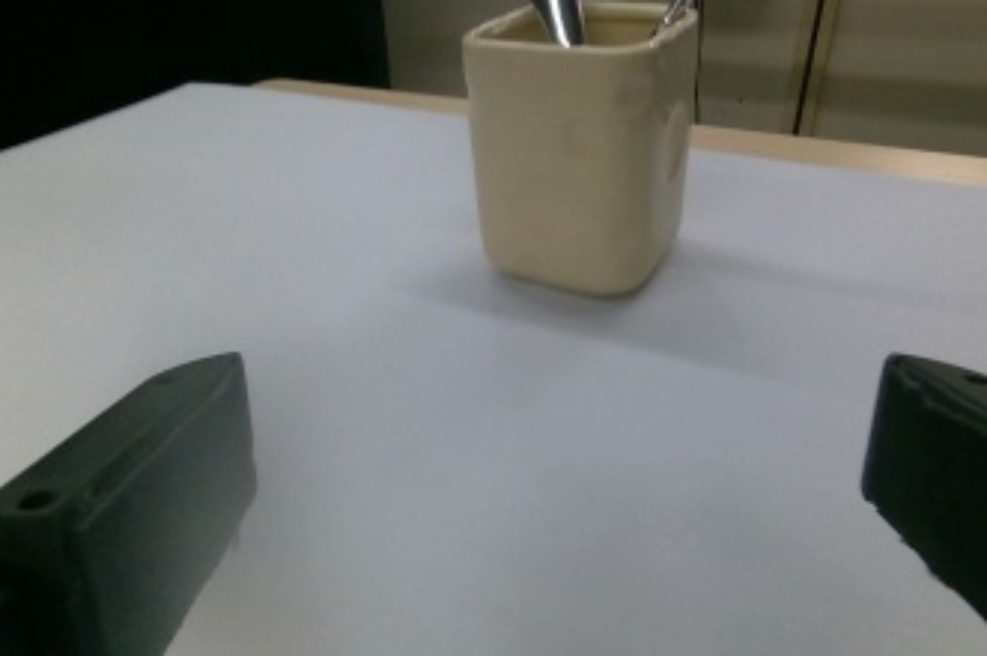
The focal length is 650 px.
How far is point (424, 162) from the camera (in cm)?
43.8
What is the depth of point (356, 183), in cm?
41.9
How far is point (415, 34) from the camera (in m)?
1.72
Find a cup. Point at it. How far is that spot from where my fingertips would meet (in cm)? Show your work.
Where the fingertips would meet: pixel (551, 370), depth ≈ 11.2 cm
Cup: pixel (582, 111), depth ≈ 24.0 cm
Forward = object depth - fingertip depth = 24.0 - 11.2 = 12.8 cm
Right of the fingertips ≈ 2.2 cm
Down from the fingertips ≈ -8.8 cm
Total distance = √(forward² + right² + down²) = √(12.8² + 2.2² + (-8.8)²) = 15.7 cm
